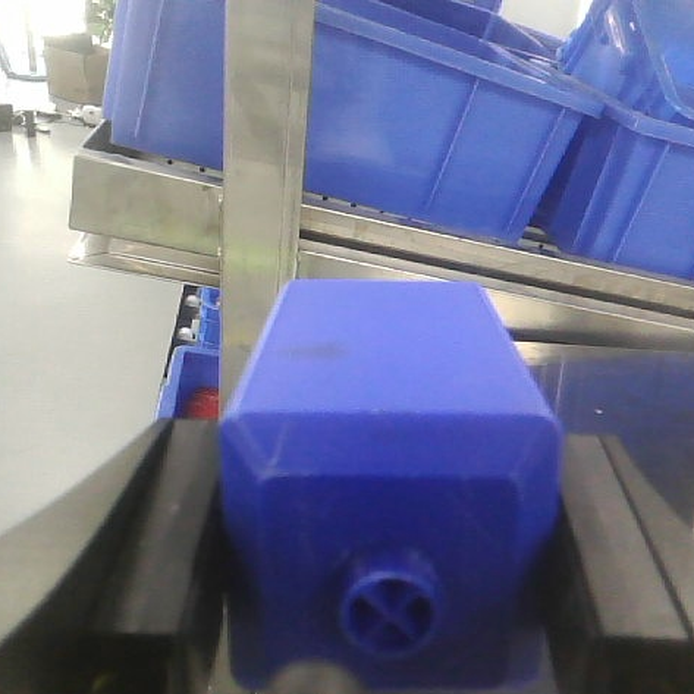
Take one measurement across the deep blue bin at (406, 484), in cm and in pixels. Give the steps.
Actual span ≈ 4.1 cm
Edges: (223, 484), (556, 484)
Span in the image = 556 − 223 = 333 px
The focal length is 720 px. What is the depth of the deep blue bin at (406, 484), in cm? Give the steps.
Depth = focal length × actual span / span in the image = 720 × 4.1 / 333 = 8.9 cm
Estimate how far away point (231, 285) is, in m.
0.60
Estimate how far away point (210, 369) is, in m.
1.07
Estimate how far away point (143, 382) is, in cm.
172.0
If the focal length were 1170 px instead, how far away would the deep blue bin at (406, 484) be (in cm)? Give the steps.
Depth = focal length × actual span / span in the image = 1170 × 4.1 / 333 = 14.4 cm
